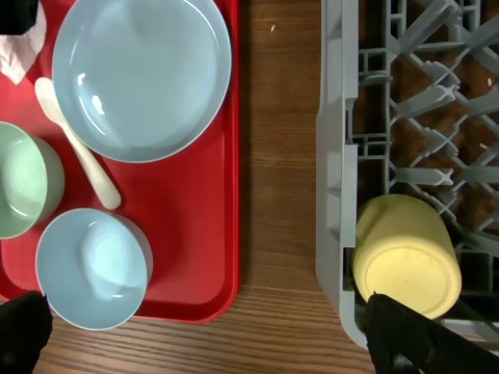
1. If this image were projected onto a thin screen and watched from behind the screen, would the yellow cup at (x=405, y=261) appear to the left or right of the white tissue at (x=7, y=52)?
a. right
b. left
b
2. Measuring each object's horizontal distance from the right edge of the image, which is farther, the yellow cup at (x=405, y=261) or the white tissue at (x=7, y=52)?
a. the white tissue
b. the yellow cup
a
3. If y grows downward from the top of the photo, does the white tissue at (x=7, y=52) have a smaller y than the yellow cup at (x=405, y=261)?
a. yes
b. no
a
